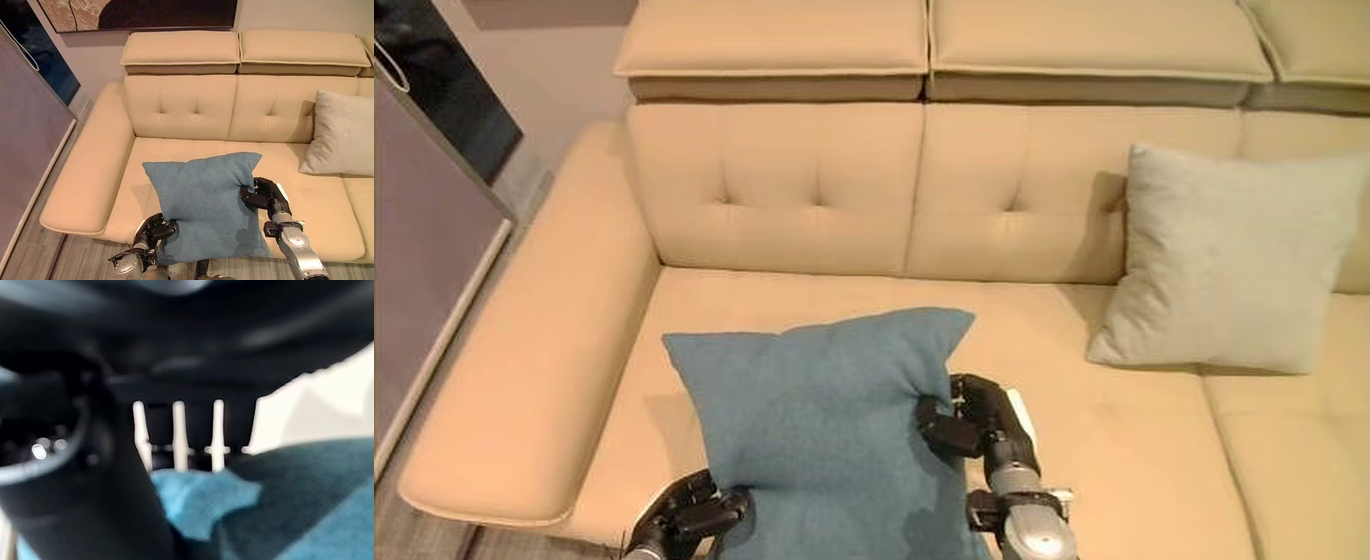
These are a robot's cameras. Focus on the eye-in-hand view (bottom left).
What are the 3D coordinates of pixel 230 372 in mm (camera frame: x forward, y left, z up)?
(57, -9, 10)

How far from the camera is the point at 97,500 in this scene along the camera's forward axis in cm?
5.7

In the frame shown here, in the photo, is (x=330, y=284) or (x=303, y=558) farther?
(x=303, y=558)

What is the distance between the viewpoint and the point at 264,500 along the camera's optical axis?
9.1cm

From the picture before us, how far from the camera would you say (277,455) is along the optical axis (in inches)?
4.00

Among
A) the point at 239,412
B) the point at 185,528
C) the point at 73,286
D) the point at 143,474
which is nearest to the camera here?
the point at 73,286

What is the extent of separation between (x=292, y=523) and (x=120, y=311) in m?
0.080

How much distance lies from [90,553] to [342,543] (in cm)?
7.5

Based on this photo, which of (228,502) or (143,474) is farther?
(228,502)

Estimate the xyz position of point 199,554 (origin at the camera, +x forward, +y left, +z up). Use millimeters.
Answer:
(87, -5, -47)

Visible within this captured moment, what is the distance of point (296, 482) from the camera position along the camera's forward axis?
3.61 inches

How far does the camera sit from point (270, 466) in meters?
0.099

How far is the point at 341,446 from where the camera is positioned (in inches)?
3.77

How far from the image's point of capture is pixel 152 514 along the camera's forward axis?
6.9 centimetres

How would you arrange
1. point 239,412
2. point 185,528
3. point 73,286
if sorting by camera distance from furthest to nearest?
point 239,412 → point 185,528 → point 73,286

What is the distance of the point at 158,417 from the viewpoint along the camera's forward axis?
0.130m

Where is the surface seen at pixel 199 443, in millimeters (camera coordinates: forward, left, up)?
(145, -7, -13)

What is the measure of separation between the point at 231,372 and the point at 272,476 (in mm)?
54

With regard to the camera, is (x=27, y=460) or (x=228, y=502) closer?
(x=27, y=460)

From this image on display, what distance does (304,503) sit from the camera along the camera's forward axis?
8.7 cm

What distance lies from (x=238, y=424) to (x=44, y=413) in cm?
9.5
